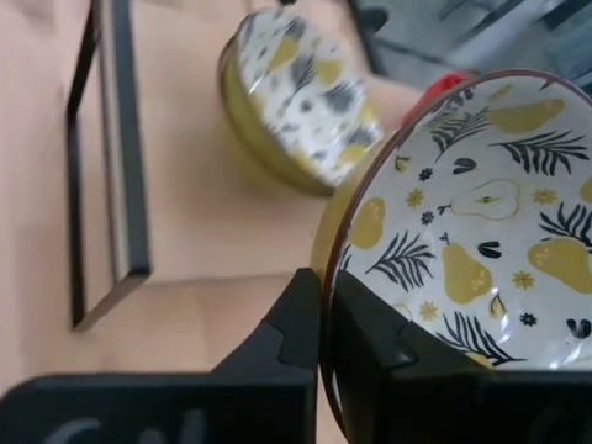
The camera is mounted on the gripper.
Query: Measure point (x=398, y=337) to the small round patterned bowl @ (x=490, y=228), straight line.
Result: 10.3 centimetres
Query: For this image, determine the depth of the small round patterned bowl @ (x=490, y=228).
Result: 15.0 centimetres
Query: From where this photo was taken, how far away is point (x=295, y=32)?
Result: 28.1 centimetres
